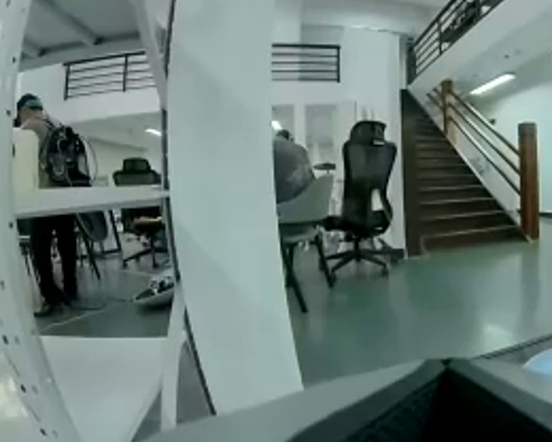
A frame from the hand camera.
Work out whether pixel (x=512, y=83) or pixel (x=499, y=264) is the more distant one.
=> pixel (x=512, y=83)
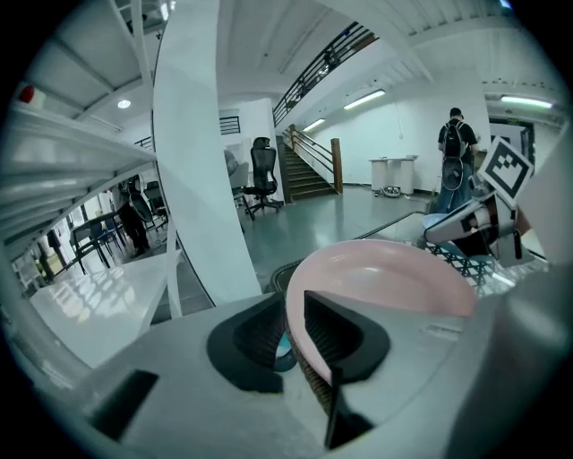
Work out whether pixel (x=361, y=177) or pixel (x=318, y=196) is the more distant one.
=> pixel (x=361, y=177)
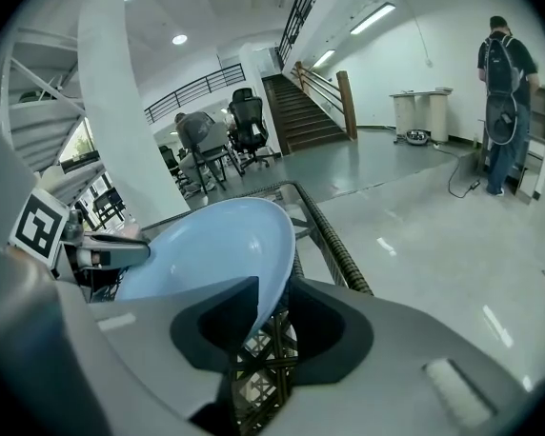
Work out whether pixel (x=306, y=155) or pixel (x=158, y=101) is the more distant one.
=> pixel (x=158, y=101)
